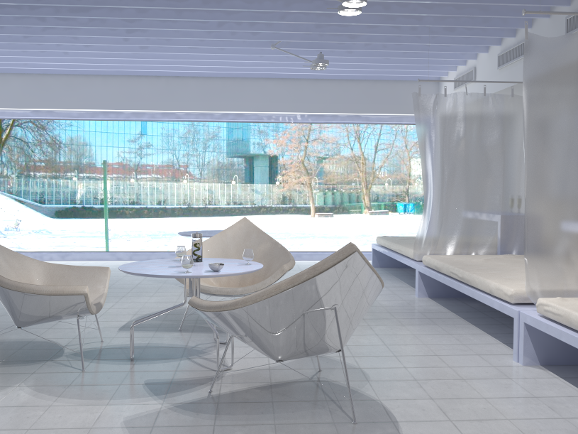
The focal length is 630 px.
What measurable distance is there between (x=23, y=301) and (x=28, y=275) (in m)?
0.64

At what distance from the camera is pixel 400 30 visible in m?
5.98

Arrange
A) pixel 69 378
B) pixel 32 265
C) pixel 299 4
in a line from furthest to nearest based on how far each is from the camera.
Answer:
pixel 299 4
pixel 32 265
pixel 69 378

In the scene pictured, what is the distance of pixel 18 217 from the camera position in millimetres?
10008

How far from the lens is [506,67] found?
20.6 feet

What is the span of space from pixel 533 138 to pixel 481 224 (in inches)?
94.4

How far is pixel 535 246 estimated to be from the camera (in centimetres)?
356

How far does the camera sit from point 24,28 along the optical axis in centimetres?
611

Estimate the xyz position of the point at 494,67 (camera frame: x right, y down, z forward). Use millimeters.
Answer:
(2156, -1569, 6570)

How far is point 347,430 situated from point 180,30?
15.5 ft

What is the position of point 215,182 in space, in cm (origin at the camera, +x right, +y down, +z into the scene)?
(-119, -56, 1017)

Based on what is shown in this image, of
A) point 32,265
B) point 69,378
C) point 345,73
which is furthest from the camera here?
point 345,73

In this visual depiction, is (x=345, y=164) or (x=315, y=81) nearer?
(x=315, y=81)

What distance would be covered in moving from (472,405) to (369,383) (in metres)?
0.54

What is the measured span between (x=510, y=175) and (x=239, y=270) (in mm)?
3355

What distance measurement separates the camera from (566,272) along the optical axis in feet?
11.6

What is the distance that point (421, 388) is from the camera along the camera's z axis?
311cm

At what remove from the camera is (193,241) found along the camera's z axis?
144 inches

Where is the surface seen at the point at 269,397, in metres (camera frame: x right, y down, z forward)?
(-0.09, 0.85, 2.97)

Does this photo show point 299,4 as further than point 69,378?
Yes

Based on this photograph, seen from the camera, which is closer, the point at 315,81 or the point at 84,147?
the point at 315,81

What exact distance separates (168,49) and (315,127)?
3.79 metres

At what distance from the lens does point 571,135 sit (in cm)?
354
